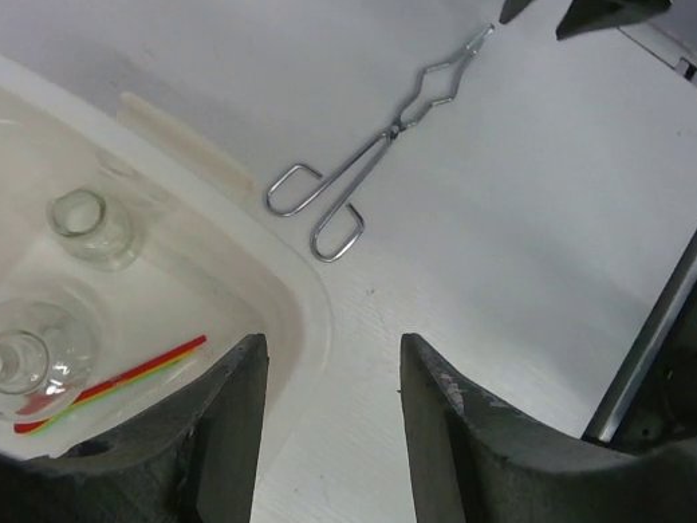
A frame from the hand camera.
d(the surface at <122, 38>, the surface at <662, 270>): 48 centimeters
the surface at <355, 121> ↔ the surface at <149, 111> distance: 20 centimeters
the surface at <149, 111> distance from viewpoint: 26 centimeters
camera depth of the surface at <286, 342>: 24 centimeters
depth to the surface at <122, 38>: 40 centimeters
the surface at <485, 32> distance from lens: 44 centimeters
